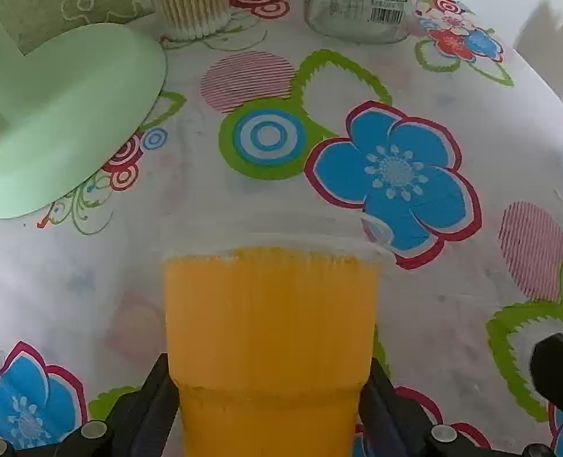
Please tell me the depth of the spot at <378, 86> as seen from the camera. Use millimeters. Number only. 198
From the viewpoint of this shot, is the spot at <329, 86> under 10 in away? Yep
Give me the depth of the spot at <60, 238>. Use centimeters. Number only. 16.4
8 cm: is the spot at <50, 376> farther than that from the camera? Yep
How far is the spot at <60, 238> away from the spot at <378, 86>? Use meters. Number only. 0.201
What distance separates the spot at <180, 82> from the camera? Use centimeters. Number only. 20.7
